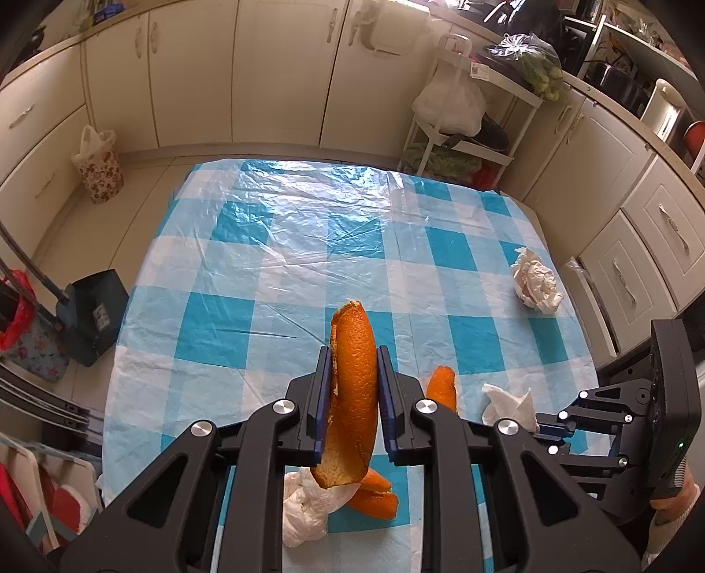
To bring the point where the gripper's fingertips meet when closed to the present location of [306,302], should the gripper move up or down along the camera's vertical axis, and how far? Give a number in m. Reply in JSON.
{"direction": "up", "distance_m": 0.022}

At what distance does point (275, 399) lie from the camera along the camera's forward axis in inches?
6.52

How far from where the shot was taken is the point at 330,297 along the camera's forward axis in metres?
0.22

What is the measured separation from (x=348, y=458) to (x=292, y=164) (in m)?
0.32

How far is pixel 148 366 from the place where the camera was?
0.493 ft

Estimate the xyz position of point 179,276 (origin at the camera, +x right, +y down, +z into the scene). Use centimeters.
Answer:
(-14.5, -0.8, 19.7)

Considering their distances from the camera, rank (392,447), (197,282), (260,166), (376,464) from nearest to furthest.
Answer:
(392,447) < (376,464) < (197,282) < (260,166)

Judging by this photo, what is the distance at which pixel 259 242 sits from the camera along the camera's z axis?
0.772 ft

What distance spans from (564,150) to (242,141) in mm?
1222

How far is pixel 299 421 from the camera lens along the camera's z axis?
77mm

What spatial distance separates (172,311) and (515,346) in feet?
1.02

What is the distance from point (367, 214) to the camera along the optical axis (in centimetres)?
28.6

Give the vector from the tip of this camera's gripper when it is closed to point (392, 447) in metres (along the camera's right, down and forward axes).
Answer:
(0.012, 0.011, -0.064)

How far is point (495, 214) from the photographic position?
34.4 centimetres

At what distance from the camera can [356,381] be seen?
10.4cm

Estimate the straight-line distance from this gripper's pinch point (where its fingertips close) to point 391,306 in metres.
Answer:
0.10

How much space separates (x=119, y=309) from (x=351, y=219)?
71.0 cm

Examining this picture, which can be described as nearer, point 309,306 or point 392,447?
point 392,447

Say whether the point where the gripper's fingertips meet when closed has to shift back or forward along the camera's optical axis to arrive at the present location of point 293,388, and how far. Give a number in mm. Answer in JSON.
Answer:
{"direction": "back", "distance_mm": 37}

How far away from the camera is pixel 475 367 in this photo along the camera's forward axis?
20.9 centimetres

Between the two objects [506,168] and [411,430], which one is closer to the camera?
[411,430]

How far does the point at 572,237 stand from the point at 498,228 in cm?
58.6

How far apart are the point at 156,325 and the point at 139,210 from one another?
931 mm

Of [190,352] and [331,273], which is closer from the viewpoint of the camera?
[190,352]

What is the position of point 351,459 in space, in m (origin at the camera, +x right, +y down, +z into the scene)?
(0.000, 0.068, 0.092)

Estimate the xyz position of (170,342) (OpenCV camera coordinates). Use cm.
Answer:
(-13.3, 4.1, 16.6)

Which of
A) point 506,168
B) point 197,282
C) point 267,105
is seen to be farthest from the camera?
point 506,168
